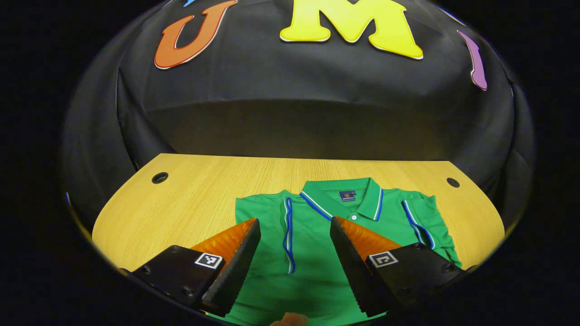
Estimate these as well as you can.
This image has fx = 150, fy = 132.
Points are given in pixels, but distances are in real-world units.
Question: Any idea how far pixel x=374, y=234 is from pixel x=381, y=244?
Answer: 0.7 inches

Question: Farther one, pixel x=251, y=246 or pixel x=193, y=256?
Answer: pixel x=251, y=246

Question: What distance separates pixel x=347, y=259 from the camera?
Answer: 3.1 inches

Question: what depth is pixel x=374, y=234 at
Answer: 3.5 inches

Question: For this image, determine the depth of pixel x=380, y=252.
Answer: 2.5 inches

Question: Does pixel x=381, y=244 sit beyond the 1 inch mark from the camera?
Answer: yep

